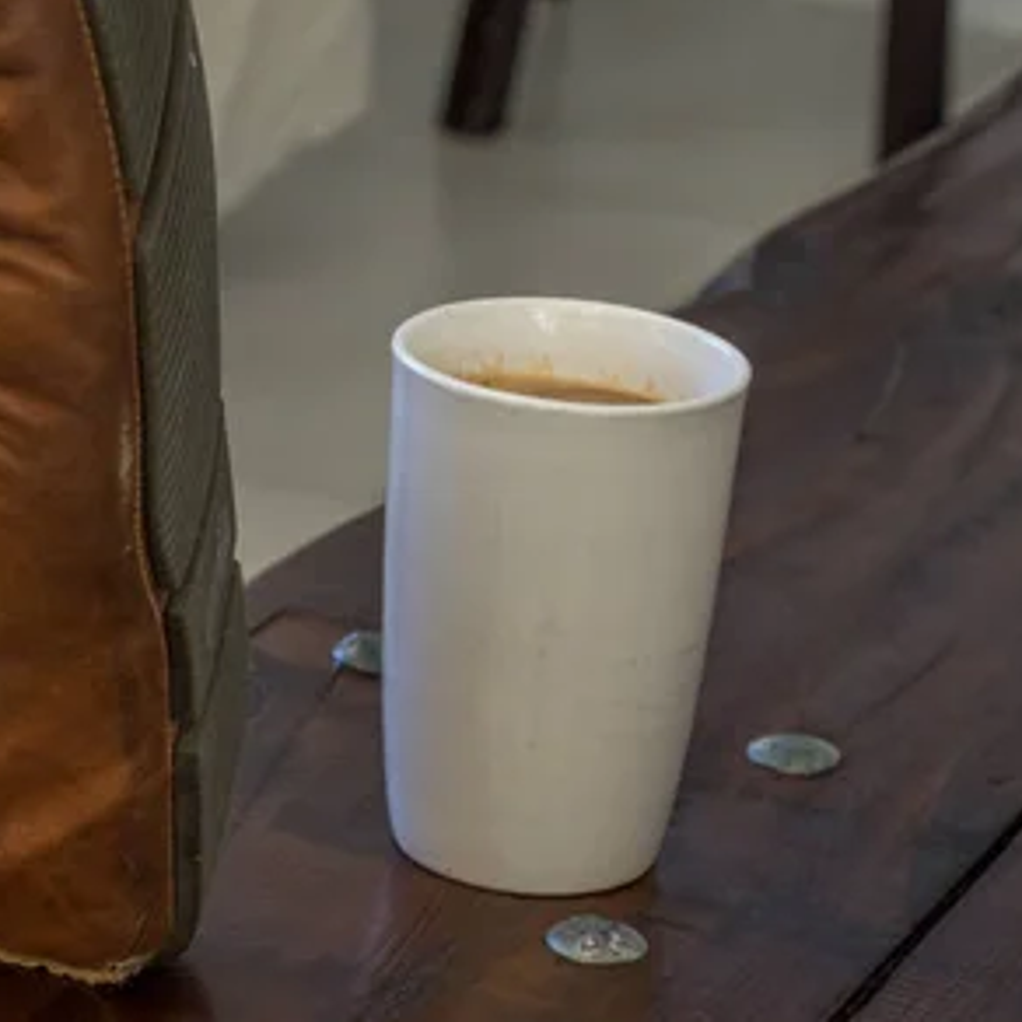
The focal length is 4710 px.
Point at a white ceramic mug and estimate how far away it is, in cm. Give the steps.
Location: (551, 586)
Endpoints: (523, 887), (579, 306)
Apparent size = √((579 - 523)² + (887 - 306)²) = 584 px
Real size ≈ 14.0 cm
Depth = focal length · real size / apparent size = 4710 · 14.0 / 584 = 112.9 cm
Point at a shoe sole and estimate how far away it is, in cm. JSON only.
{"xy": [166, 323], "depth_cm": 106.3}
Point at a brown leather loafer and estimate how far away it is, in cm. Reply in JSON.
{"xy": [26, 397], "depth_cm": 105.8}
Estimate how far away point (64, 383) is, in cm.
105.3
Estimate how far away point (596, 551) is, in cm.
111.3
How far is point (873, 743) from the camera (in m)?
1.213
